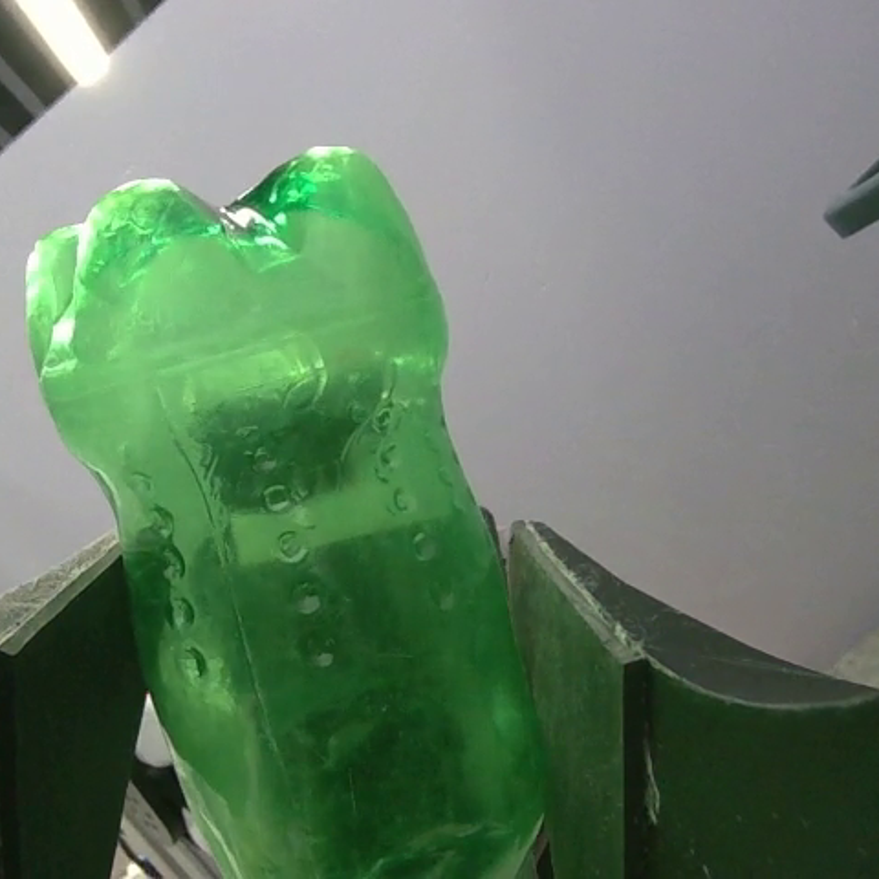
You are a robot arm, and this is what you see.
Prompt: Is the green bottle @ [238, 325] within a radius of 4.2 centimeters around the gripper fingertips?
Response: No.

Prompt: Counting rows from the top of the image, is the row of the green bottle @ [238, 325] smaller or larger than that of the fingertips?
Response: Smaller.

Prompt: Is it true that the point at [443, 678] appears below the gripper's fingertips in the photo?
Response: Yes.

